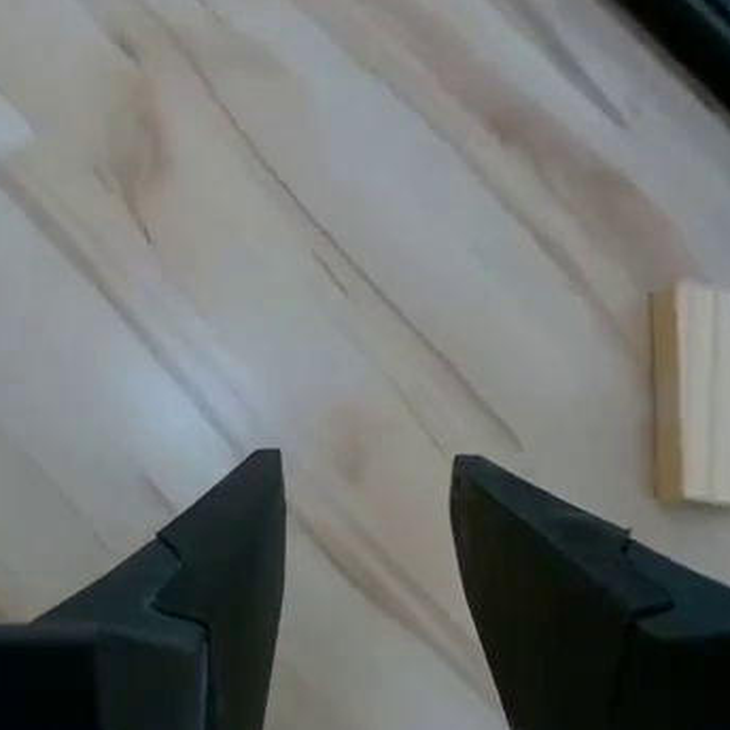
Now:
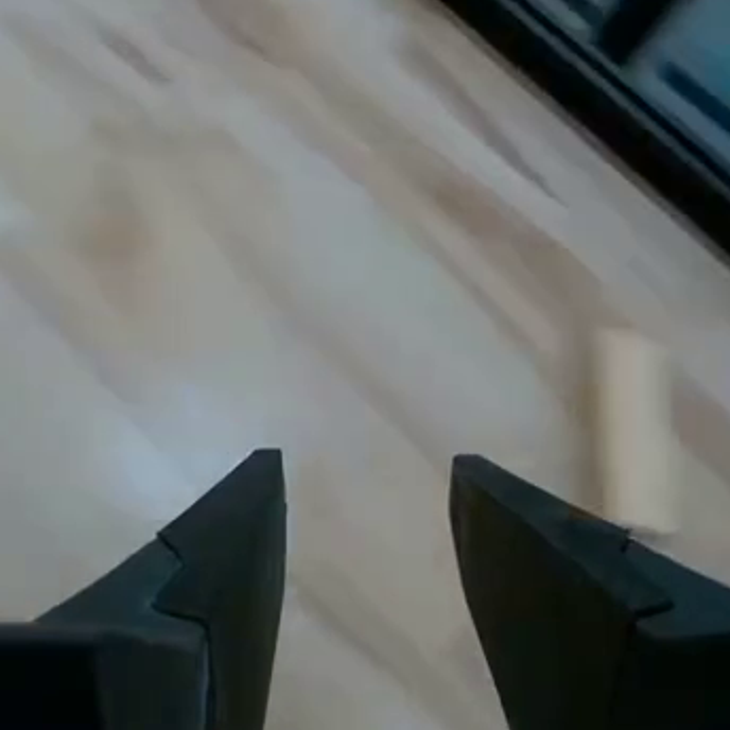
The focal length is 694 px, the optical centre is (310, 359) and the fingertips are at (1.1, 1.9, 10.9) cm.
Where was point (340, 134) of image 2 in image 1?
[386, 44]
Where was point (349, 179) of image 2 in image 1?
[396, 98]
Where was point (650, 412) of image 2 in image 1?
[723, 374]
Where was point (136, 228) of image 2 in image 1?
[154, 148]
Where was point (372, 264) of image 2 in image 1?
[420, 198]
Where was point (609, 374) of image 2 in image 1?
[680, 331]
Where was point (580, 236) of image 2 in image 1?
[653, 173]
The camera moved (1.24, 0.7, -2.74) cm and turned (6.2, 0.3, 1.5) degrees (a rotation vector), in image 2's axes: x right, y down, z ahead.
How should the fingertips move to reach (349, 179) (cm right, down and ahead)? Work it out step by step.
Same point in image 1: (396, 98)
Lens distortion: small
Corrected for the turn = (396, 98) rotated by (-6.2, -0.3, -1.5) degrees = (384, 179)
Disparity in x = 384 - 349 = 35 px
Pixels from centre = 384 - 310 = 74 px
Depth = (focal length · move right - pixels from centre · move ahead) / disparity = (694 · 1.24 - 74 · (-2.74)) / 35 = (860.56 - (-202.76)) / 35 = 1063.32 / 35 = 30.4 cm
Right of the camera = (x - centre x) · depth / focal length = (349 - 310) · 30.4 / 694 = 1.7 cm
Down from the camera = (y - centre y) · depth / focal length = (179 - 359) · 30.4 / 694 = -7.9 cm
Offset = (right, down, depth) - fingertips = (1.7, -7.9, 30.4) - (1.1, 1.9, 10.9) = (0.6, -9.8, 19.5) cm
Is that point where the fingertips would close? no
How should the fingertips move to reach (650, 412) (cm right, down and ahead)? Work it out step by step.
Same point in image 1: (723, 374)
Lens distortion: small
Corrected for the turn = (723, 374) rotated by (-6.2, -0.3, -1.5) degrees = (722, 439)
Disparity in x = 722 - 650 = 72 px
Pixels from centre = 722 - 310 = 412 px
Depth = (focal length · move right - pixels from centre · move ahead) / disparity = (694 · 1.24 - 412 · (-2.74)) / 72 = (860.56 - (-1128.88)) / 72 = 1989.44 / 72 = 27.6 cm
Right of the camera = (x - centre x) · depth / focal length = (650 - 310) · 27.6 / 694 = 13.5 cm
Down from the camera = (y - centre y) · depth / focal length = (412 - 359) · 27.6 / 694 = 2.1 cm
Offset = (right, down, depth) - fingertips = (13.5, 2.1, 27.6) - (1.1, 1.9, 10.9) = (12.4, 0.2, 16.7) cm
Is that point where the fingertips would close? no
